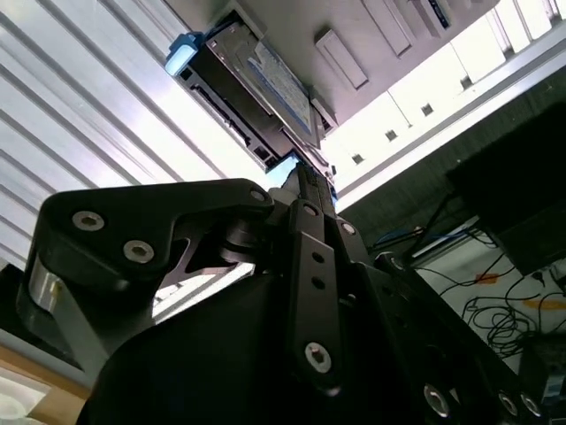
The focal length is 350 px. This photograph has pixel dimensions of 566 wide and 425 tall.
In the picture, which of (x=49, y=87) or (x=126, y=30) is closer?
(x=126, y=30)

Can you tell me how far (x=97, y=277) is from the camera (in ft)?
0.228

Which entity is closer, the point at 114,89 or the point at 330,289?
the point at 330,289

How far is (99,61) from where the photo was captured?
310 mm

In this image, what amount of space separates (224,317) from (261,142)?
0.426ft

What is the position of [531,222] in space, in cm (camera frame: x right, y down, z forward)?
(67.4, 3.3, 93.3)

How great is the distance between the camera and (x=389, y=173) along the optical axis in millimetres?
366

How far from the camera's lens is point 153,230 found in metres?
0.081

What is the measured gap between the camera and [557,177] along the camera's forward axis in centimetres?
94.4

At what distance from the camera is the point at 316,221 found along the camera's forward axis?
11.8 centimetres

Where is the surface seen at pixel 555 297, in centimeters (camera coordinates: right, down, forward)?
(112.3, 35.5, 141.9)

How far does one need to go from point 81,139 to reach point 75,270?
1.090 ft

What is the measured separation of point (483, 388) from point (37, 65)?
0.393 meters

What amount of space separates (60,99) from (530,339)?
1.926 metres

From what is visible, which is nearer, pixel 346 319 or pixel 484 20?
pixel 346 319

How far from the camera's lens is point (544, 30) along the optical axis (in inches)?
11.46

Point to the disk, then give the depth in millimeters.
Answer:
[260, 85], 188 millimeters

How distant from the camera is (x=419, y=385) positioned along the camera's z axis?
6.6 cm
